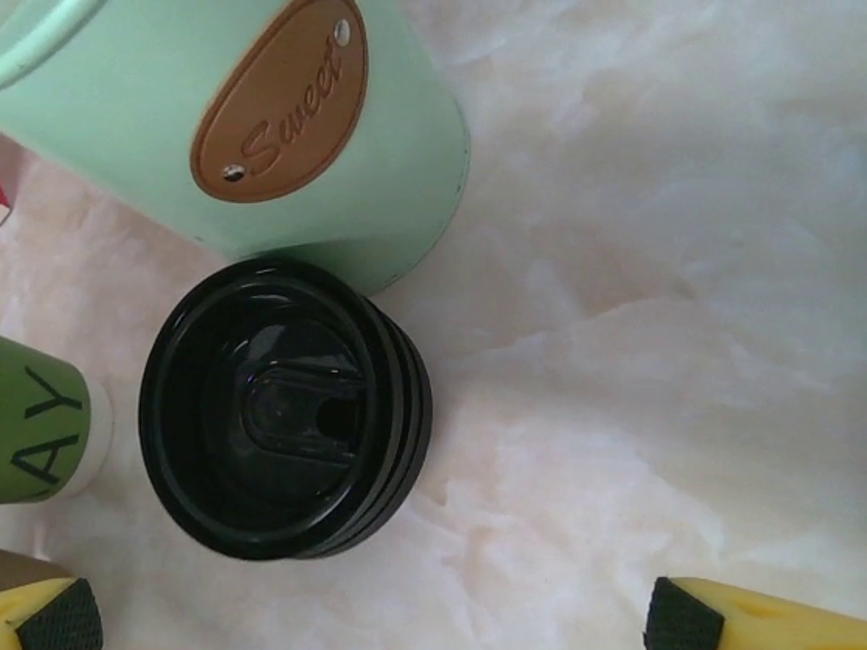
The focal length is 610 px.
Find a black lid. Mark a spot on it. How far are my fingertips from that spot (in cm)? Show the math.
Where the fingertips would meet: at (375, 609), depth ≈ 9.3 cm
Black lid: at (286, 399), depth ≈ 19.9 cm
Forward = object depth - fingertip depth = 19.9 - 9.3 = 10.6 cm
Right of the fingertips ≈ -2.8 cm
Down from the fingertips ≈ -2.9 cm
Straight-line distance = sqrt(forward^2 + right^2 + down^2) = sqrt(10.6^2 + (-2.8)^2 + (-2.9)^2) = 11.3 cm
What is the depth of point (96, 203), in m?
0.327
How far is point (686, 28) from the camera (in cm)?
19.6
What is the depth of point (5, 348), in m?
0.244
